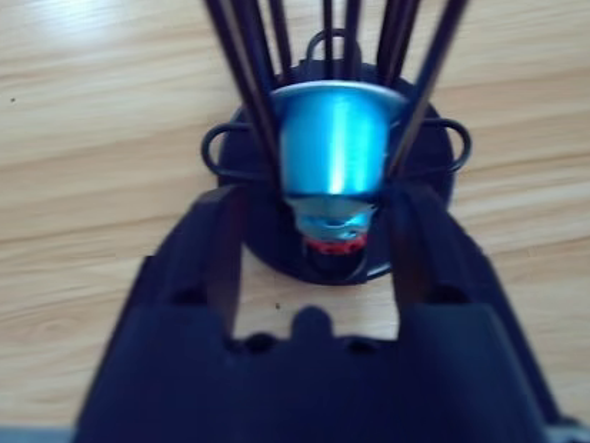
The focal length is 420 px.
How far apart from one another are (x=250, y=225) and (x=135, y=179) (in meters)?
0.065

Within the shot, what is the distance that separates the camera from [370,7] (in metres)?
0.223

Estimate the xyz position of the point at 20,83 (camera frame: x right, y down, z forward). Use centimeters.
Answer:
(-14.6, -7.3, 22.8)

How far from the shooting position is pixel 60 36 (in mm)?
233

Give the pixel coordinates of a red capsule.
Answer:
[335,245]

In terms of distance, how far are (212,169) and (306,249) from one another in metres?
0.057

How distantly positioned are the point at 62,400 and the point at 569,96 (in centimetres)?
27.4

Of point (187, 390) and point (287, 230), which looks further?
point (287, 230)

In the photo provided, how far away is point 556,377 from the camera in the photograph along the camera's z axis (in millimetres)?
176

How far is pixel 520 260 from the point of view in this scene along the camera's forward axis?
0.615 ft

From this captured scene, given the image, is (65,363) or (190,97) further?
(190,97)

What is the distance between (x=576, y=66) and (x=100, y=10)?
254 mm

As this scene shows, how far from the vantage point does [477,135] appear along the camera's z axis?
0.663ft

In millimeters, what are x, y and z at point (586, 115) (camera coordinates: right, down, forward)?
(142, -52, 200)

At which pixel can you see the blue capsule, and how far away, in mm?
(333,140), 91 mm

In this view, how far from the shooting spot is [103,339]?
0.194 m

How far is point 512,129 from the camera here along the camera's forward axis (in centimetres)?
20.1

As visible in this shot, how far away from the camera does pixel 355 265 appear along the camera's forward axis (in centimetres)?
18.1

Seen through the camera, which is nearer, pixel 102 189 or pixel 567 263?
pixel 567 263
